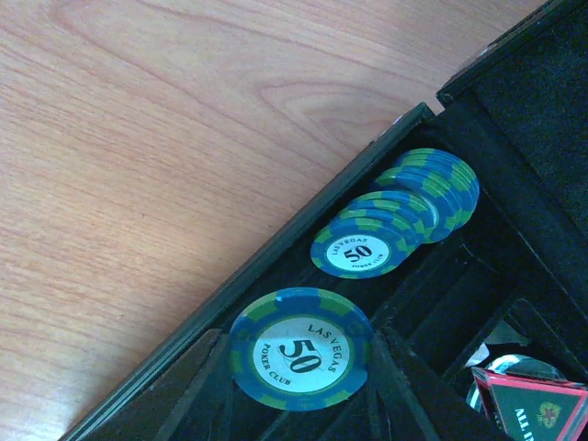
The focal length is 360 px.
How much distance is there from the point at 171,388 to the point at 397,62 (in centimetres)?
18.0

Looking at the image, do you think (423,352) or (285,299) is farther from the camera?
(423,352)

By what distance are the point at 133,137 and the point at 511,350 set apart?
0.671 feet

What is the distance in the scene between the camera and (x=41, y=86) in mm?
147

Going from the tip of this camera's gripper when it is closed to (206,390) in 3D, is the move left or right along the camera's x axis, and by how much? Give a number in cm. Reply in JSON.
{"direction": "left", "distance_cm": 2.0}

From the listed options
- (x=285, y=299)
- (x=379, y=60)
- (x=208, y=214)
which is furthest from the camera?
(x=379, y=60)

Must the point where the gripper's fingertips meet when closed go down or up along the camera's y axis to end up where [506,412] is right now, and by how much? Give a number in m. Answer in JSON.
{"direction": "down", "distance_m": 0.054}

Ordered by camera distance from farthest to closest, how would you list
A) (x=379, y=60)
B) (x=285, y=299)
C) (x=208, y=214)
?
(x=379, y=60) > (x=208, y=214) > (x=285, y=299)

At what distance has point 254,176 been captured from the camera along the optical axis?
165 mm

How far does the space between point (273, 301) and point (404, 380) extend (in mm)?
35

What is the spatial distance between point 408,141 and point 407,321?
0.260 feet

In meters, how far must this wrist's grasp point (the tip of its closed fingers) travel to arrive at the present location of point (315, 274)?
0.062

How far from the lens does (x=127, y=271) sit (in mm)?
152

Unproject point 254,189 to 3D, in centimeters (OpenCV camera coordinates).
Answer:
(-1.8, -1.4, 16.5)

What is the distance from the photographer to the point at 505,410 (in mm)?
163

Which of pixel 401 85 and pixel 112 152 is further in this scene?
pixel 401 85

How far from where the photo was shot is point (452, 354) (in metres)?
0.163

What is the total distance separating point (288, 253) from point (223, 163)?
0.051 metres

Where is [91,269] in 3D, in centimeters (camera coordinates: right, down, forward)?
(-8.5, 2.1, 14.9)

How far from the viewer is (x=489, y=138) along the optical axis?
5.60 inches

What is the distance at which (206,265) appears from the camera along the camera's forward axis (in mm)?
159

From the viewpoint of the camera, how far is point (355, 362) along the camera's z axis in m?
0.091

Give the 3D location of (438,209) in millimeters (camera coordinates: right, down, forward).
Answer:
(57, -4, 142)

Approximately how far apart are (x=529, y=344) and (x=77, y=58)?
251 millimetres

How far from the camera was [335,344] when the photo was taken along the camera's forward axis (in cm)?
9.1

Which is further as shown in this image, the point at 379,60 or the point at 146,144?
the point at 379,60

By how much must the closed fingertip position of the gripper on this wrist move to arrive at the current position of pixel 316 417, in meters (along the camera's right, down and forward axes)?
(0.008, 0.050, 0.056)
